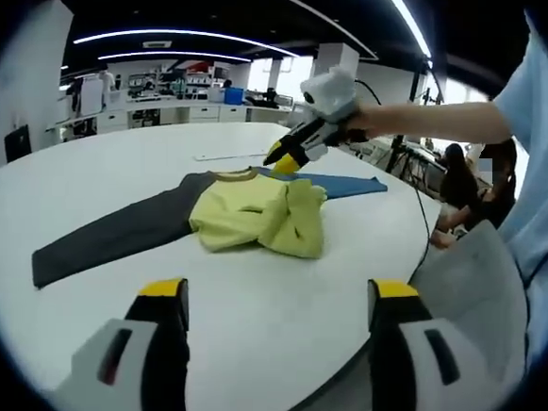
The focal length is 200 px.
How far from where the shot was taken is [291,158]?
0.958 ft

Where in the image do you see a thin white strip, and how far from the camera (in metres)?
(229, 156), 0.606 metres

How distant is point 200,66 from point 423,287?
7.433 metres

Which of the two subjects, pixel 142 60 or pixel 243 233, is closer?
pixel 243 233

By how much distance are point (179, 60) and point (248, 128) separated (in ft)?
20.998

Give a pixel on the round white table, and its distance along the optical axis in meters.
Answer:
(276, 344), 0.171 meters

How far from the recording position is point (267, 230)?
0.294 m

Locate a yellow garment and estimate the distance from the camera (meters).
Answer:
(253,212), 0.327 meters

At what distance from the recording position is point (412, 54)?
2.485 metres

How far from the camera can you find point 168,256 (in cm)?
24.2

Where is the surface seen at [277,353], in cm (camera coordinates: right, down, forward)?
(0.3, 15.1, 16.2)

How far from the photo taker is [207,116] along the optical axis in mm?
2186

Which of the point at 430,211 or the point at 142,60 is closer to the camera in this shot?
the point at 430,211

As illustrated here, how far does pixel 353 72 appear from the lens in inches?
145.34

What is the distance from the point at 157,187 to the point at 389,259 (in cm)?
49.1

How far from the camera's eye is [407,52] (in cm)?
251.6

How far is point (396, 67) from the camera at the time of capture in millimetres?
3344

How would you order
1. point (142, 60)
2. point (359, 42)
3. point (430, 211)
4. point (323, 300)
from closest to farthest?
point (323, 300), point (430, 211), point (359, 42), point (142, 60)

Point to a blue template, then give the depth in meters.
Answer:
[347,185], 0.556 meters

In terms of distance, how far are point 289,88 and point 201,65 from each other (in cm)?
317.1

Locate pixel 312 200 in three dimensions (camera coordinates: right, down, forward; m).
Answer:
(0.062, -0.008, 0.317)
